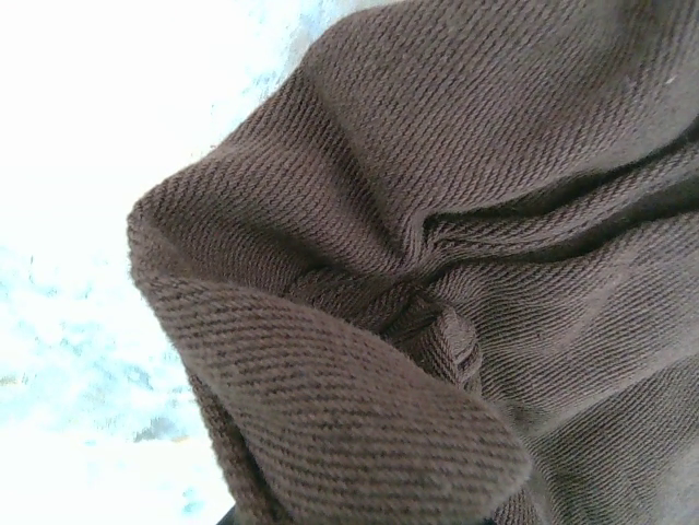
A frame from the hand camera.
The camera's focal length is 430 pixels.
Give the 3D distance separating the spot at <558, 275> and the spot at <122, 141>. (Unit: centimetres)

9.3 cm

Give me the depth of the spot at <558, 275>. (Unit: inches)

3.3 in

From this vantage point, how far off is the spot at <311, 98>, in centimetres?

7.4 cm

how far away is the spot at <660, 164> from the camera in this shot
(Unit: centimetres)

7.7 cm

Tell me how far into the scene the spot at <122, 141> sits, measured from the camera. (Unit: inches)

3.5 in

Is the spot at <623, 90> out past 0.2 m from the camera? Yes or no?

no

